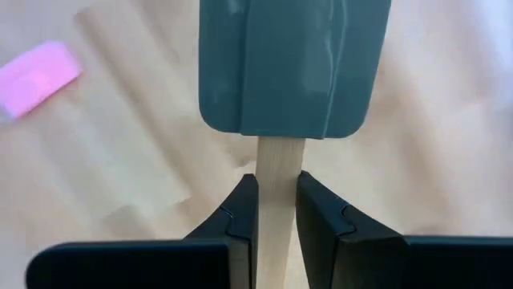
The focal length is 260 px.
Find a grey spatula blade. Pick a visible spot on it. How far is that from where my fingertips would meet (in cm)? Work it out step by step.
Where the fingertips would meet: pixel (280, 187), depth ~ 10.9 cm
Grey spatula blade: pixel (291, 50), depth ~ 8.4 cm
Ahead = object depth - fingertip depth = 8.4 - 10.9 = -2.5 cm
Right of the fingertips ~ 0.1 cm
Down from the fingertips ~ -4.8 cm
Total distance = sqrt(ahead**2 + right**2 + down**2) = sqrt((-2.5)**2 + 0.1**2 + (-4.8)**2) = 5.4 cm
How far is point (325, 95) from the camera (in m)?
0.088
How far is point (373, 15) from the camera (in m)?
0.081
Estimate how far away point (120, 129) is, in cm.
19.5
